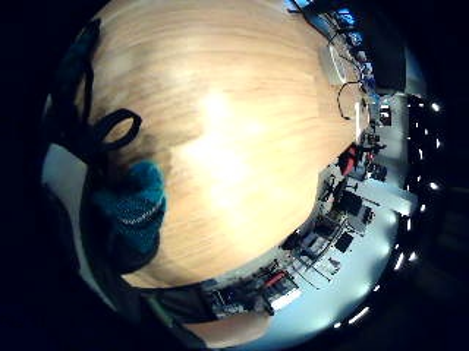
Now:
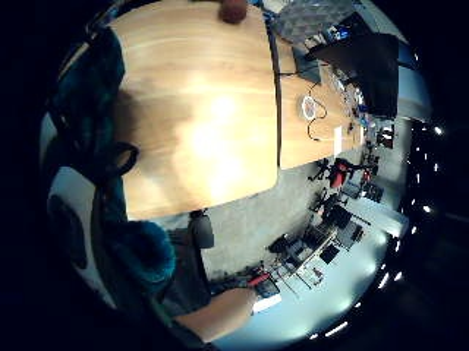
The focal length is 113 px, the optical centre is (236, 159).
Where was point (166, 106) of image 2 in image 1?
out of view
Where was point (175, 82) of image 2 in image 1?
out of view
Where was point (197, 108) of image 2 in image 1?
out of view
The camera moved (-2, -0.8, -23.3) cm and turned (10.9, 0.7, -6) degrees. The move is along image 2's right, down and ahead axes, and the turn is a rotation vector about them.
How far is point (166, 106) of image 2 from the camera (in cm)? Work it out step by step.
Match in image 1: out of view, so can't triangulate
Estimated depth ≈ 22.5 cm
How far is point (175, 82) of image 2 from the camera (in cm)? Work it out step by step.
Match in image 1: out of view, so can't triangulate
Estimated depth ≈ 21.9 cm
